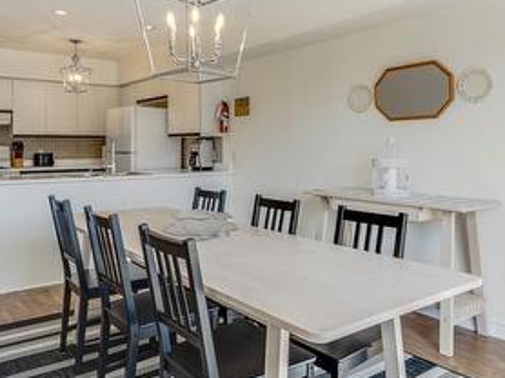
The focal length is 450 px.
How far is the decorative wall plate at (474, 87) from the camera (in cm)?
298.8
